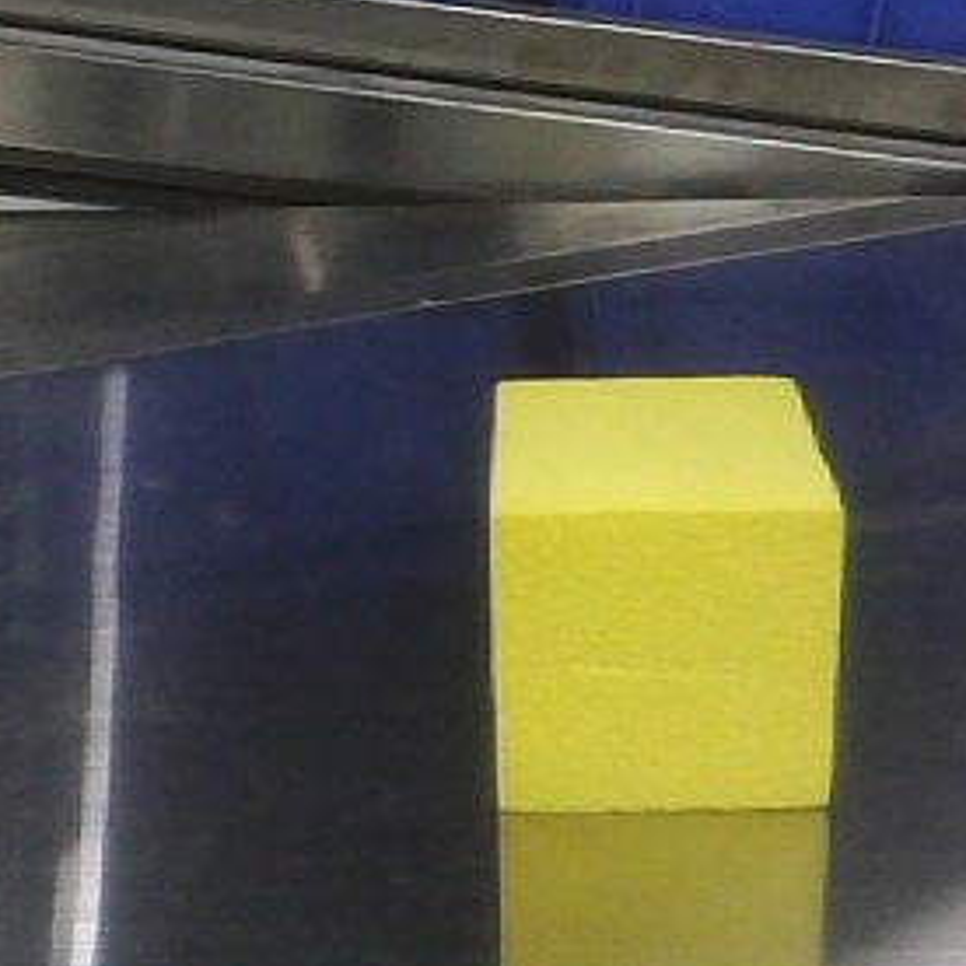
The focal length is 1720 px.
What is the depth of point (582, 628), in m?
0.29
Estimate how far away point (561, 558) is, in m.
0.29
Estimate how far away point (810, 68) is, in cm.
70.3
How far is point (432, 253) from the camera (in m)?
0.69
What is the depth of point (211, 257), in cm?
68.2
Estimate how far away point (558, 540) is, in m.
0.29
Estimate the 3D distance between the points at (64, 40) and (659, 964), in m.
0.50
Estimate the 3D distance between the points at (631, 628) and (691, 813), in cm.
3.8
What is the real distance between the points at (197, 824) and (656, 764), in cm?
8.4
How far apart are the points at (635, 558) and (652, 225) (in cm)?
41.1
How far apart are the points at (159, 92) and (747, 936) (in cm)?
44.9
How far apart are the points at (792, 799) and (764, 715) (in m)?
0.02
